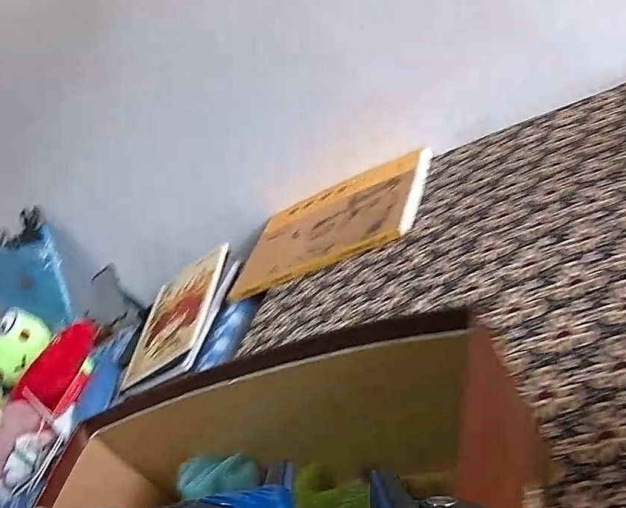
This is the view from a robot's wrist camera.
Please compare the surface at (446,446) and the surface at (519,296) and say which is nearer to the camera.
The surface at (446,446) is nearer.
The surface at (183,38) closer than the surface at (310,316)? (yes/no)
no
In this picture, how far from the camera is the surface at (403,115)?
About 0.664 m from the camera.
What's the depth of the surface at (430,31) in this frame?
Depth: 0.592 m.
depth of the surface at (388,58)
The surface at (388,58) sits about 0.626 m away.
